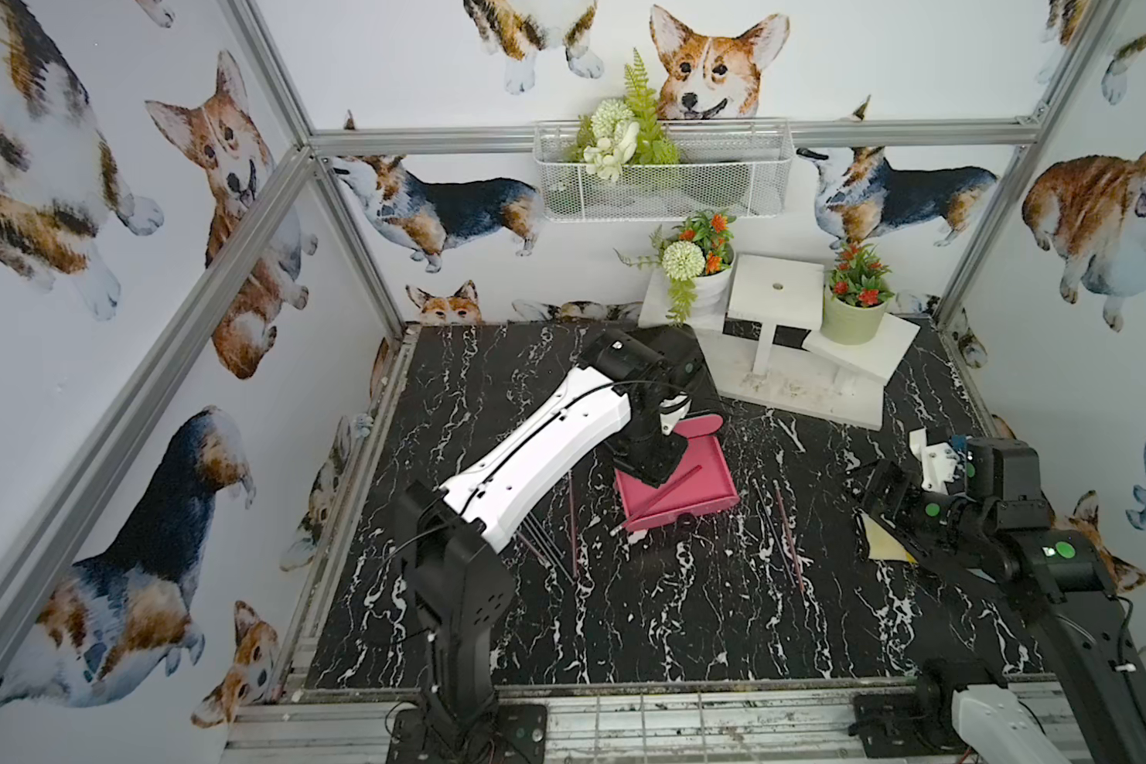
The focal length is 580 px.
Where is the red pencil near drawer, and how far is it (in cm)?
(571, 499), 97.5 cm
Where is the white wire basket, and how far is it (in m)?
(732, 159), 0.955 m
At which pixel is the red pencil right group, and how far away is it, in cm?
(791, 547), 91.7 cm
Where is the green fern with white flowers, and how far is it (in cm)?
(619, 133), 80.1 cm
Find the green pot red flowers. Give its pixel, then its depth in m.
(857, 291), 0.906 m
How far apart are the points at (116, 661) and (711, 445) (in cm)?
75.5
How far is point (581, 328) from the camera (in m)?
1.233
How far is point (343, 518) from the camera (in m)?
0.990
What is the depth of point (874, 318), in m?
0.938
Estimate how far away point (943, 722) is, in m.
0.669
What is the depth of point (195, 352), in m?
0.664
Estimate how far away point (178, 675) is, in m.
0.671
